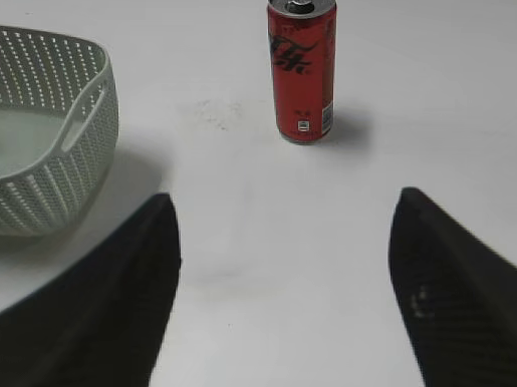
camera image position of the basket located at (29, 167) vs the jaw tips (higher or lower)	higher
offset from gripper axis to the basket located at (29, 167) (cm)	left 15, down 7
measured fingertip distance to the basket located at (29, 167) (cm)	24
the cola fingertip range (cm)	28
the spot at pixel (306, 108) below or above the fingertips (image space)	above
